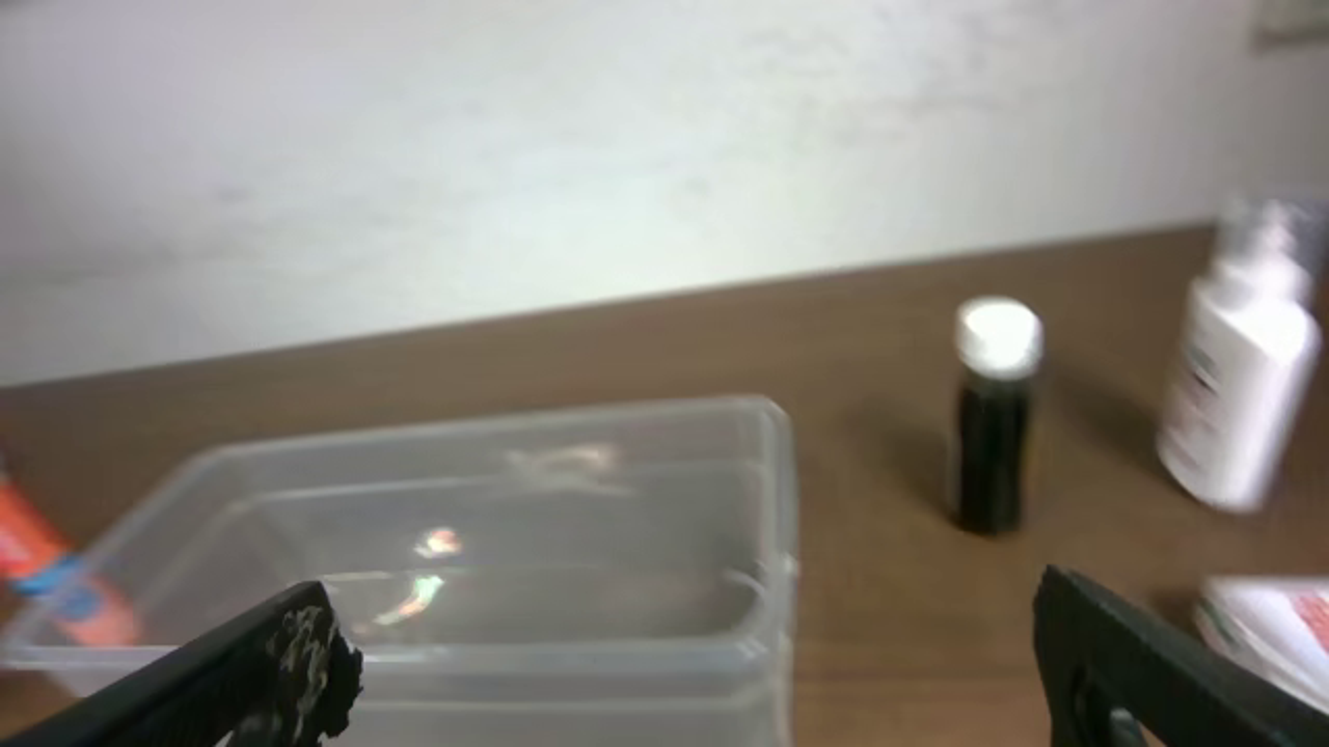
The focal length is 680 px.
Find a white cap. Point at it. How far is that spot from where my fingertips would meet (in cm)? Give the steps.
Where the fingertips would meet: pixel (657, 618), depth ≈ 9.5 cm
White cap: pixel (999, 328), depth ≈ 28.7 cm
Forward = object depth - fingertip depth = 28.7 - 9.5 = 19.2 cm
Right of the fingertips ≈ 14.6 cm
Down from the fingertips ≈ -5.3 cm
Straight-line distance = sqrt(forward^2 + right^2 + down^2) = sqrt(19.2^2 + 14.6^2 + (-5.3)^2) = 24.7 cm
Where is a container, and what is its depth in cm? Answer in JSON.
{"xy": [551, 557], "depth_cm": 37.2}
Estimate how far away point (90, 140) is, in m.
0.652
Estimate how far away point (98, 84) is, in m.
0.620
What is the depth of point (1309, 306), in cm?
43.0
